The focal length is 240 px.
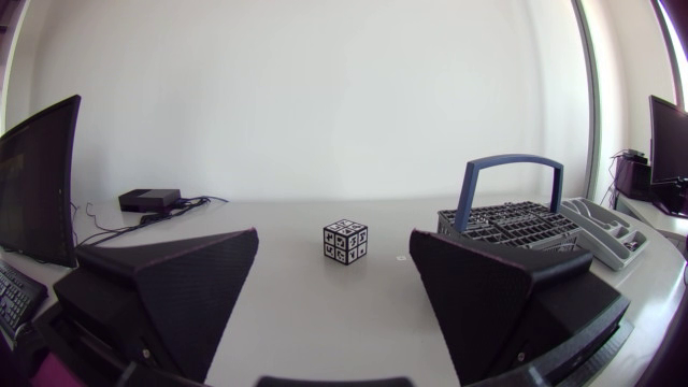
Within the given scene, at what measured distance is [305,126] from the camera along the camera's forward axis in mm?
767

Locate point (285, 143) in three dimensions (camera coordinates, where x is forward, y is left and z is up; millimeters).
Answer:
(776, 157, 104)

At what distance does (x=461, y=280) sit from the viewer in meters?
0.070

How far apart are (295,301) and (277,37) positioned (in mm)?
758

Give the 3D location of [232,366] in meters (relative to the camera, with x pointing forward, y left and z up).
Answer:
(0.193, 0.113, -0.213)

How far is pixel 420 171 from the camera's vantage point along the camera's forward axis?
810mm

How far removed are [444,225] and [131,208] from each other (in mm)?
921

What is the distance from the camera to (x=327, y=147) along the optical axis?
2.571 ft

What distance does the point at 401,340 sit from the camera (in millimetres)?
240

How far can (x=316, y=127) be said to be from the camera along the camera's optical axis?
76.8cm

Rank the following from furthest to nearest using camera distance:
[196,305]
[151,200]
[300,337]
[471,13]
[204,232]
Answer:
[471,13]
[151,200]
[204,232]
[300,337]
[196,305]

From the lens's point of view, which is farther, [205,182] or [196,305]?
[205,182]

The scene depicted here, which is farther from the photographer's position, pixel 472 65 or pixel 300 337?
pixel 472 65

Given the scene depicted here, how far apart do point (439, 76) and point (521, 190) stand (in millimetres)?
626

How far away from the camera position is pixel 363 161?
79.7 centimetres

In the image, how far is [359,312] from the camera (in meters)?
0.300

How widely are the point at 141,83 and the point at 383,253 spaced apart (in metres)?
1.047

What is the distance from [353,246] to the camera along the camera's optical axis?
42.6 centimetres

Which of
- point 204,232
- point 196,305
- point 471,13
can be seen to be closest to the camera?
point 196,305

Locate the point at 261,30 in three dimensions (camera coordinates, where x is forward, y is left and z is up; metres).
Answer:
(0.693, 0.243, 0.488)

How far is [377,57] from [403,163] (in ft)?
1.208

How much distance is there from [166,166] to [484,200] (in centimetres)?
119.7

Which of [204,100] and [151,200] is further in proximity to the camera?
[204,100]
